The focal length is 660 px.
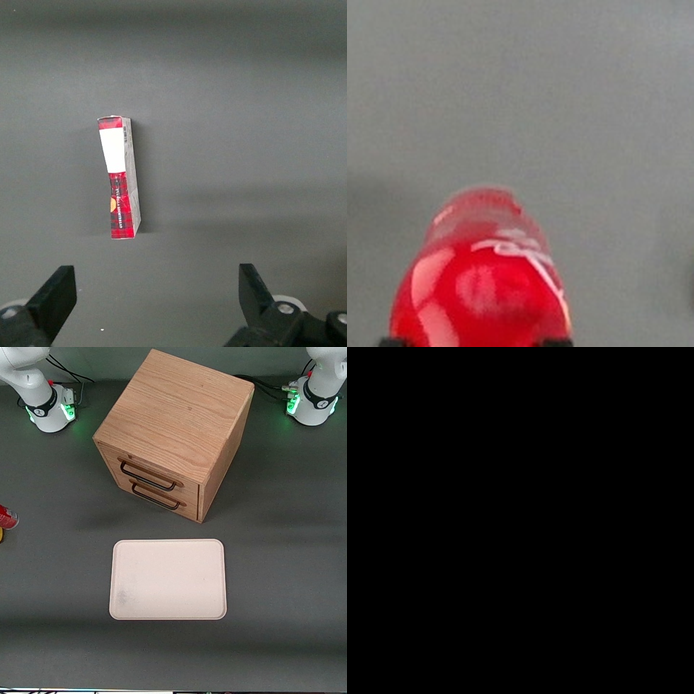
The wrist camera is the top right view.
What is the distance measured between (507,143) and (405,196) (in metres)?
0.105

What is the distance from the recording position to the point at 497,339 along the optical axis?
0.144 metres

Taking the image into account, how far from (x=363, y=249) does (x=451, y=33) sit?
21.4 cm

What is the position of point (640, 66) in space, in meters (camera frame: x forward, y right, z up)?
(0.582, 0.106, 0.095)

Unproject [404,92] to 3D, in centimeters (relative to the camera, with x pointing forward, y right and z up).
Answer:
(58.0, -10.4, 7.2)

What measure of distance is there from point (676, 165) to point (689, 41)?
11.2 cm

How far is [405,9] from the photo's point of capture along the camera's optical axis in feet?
1.861

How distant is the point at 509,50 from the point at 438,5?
7.3 centimetres

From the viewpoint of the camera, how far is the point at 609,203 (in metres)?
0.604

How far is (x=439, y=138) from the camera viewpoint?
1.932ft

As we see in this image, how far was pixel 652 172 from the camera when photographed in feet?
1.968

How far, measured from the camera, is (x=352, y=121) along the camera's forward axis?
58.4 cm

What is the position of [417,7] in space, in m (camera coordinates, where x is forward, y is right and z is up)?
(0.567, -0.090, 0.145)

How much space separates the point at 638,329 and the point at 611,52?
261mm

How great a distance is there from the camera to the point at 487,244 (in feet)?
0.590

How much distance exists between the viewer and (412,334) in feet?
0.501

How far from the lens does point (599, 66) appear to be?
0.581 metres
